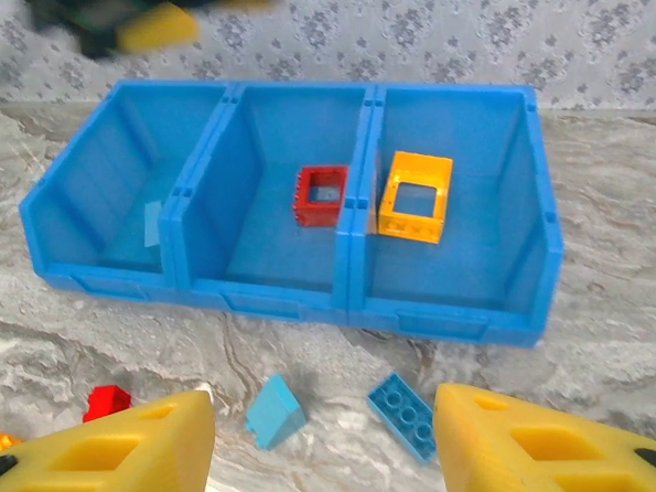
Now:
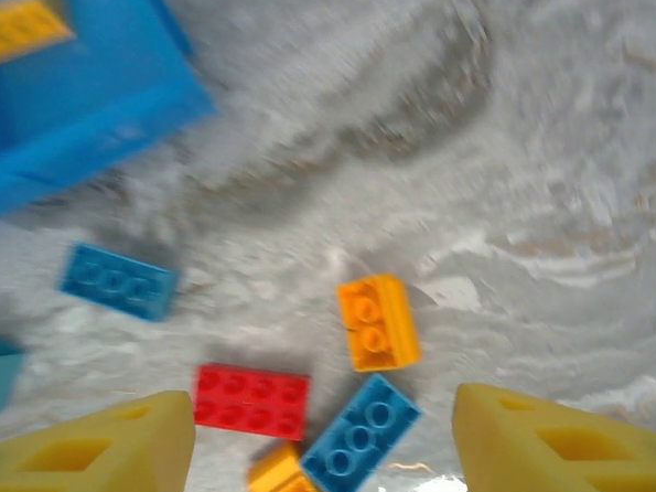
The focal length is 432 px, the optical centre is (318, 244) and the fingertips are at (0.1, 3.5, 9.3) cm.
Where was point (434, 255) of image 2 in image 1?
out of view
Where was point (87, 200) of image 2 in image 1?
[400, 347]
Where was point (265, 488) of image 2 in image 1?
out of view
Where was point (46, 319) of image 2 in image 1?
[331, 408]
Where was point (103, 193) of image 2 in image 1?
[413, 350]
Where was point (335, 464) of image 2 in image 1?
out of view
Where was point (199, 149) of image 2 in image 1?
[496, 362]
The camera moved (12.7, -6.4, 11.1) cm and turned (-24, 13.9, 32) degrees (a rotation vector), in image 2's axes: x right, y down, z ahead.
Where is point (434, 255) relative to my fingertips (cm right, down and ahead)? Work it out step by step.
In image 1: out of view, so can't triangulate
Estimated depth ≈ 25.3 cm
Right of the camera = (x − centre x) × depth ÷ focal length = (434 − 318) × 25.3 ÷ 432 = 6.8 cm
Down from the camera = (y − centre y) × depth ÷ focal length = (255 − 244) × 25.3 ÷ 432 = 0.6 cm
Offset = (right, down, depth) − fingertips = (6.8, 0.6, 25.3) − (0.1, 3.5, 9.3) = (6.7, -2.9, 16.0) cm
Would the fingertips close on that exact spot? no
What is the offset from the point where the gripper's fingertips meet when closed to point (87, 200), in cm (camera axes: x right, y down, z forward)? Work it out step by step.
In image 1: (400, 347)
Lens distortion: small
With the camera's turn undone = (400, 347) rotated by (24, -13.9, -32) degrees = (290, 142)
Shift in x = 290 − 87 = 203 px
Pixels from centre = 290 − 318 = -28 px
Depth = (focal length × move right − pixels from centre × move ahead) ÷ shift = (432 × 12.7 − (-28) × 11.1) ÷ 203 = (5486.4 − (-310.8)) ÷ 203 = 5797.2 ÷ 203 = 28.6 cm
Right of the camera = (x − centre x) × depth ÷ focal length = (87 − 318) × 28.6 ÷ 432 = -15.3 cm
Down from the camera = (y − centre y) × depth ÷ focal length = (200 − 244) × 28.6 ÷ 432 = -2.9 cm
Offset = (right, down, depth) − fingertips = (-15.3, -2.9, 28.6) − (0.1, 3.5, 9.3) = (-15.4, -6.4, 19.3) cm
Would the fingertips close on that exact spot? no
